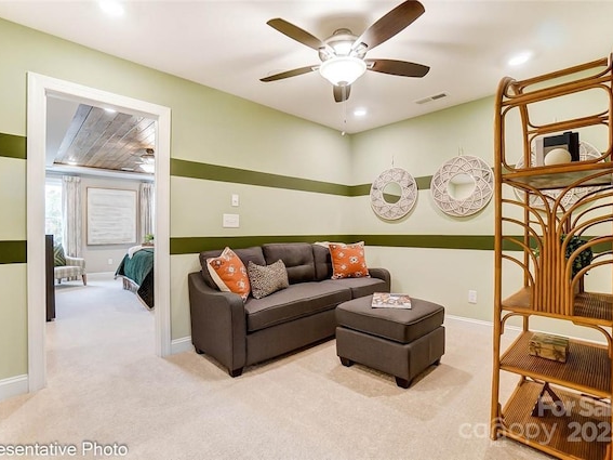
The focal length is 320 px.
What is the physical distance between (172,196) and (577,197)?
11.7 feet

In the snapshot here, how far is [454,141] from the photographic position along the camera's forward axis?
3591 mm

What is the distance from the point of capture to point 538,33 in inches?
89.0

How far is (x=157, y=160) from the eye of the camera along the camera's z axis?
276 centimetres

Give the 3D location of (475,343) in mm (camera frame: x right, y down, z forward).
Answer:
(1601, 1078, 3042)

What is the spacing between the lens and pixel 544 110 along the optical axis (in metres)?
3.00

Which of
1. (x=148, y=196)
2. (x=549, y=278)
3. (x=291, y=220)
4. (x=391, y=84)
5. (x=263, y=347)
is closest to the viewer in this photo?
(x=549, y=278)

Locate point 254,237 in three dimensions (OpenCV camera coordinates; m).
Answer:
(-0.58, 0.08, 3.52)

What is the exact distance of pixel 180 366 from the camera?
2571 mm

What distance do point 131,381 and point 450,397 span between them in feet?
7.31

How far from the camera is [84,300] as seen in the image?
194 inches

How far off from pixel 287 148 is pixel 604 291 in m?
3.35

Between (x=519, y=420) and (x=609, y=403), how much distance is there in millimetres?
657

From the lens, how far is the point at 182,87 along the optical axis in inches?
116

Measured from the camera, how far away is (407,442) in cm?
166

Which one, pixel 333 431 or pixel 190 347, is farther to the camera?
pixel 190 347

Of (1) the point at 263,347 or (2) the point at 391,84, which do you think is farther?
(2) the point at 391,84

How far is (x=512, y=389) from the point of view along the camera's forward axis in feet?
7.18

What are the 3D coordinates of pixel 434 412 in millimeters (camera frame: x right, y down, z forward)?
(764, 1095, 1918)

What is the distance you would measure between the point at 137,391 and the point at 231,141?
2.35m

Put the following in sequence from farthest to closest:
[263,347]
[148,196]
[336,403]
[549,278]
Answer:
[148,196], [263,347], [336,403], [549,278]

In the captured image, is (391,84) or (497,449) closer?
(497,449)

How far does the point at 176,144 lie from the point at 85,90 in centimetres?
75
